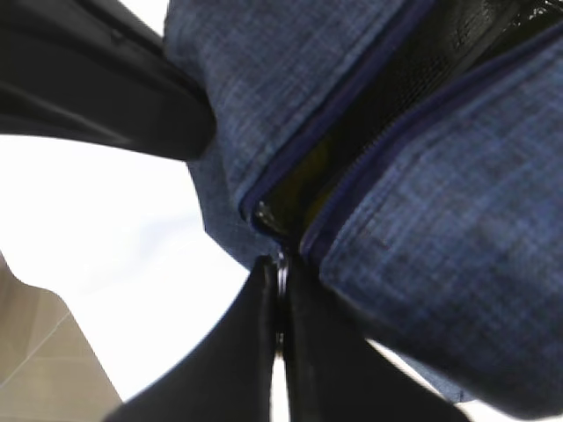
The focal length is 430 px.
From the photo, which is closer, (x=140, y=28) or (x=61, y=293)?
(x=140, y=28)

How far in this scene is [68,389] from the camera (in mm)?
1085

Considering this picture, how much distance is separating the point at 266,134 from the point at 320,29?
1.11 inches

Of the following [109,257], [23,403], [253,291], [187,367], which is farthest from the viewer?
[23,403]

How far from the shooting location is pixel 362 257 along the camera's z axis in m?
0.093

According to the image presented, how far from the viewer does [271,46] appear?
108mm

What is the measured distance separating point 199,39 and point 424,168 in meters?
0.070

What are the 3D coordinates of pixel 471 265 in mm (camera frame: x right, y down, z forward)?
(35, 13, 81)

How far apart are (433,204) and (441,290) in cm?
1.7

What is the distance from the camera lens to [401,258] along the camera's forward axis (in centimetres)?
8.8

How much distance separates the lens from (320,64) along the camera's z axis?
10.4cm

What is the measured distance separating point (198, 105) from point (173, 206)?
0.718 ft

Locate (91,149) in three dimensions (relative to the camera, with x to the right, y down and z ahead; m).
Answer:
(-0.173, -0.042, 0.392)

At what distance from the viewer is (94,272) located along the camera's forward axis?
33.7cm

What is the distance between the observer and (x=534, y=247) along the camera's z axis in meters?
0.076

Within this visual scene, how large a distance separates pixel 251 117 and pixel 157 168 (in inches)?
10.39

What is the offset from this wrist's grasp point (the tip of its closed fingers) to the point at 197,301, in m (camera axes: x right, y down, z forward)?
(-0.057, 0.047, 0.173)

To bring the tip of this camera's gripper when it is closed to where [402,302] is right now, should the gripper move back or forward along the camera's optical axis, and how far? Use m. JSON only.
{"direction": "back", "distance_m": 0.031}

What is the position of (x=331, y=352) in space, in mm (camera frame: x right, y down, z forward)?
(8, 27, 74)

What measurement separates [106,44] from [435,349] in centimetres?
10.8

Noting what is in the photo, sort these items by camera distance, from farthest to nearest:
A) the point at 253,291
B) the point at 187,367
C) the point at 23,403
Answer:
1. the point at 23,403
2. the point at 253,291
3. the point at 187,367

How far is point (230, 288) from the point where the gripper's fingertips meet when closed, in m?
0.175

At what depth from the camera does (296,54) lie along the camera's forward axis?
0.346 feet

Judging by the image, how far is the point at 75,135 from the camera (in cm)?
12.8

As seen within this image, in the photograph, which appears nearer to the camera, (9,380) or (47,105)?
(47,105)

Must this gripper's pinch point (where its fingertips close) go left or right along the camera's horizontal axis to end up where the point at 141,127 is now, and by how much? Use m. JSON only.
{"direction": "left", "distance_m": 0.040}

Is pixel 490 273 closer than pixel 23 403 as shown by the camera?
Yes
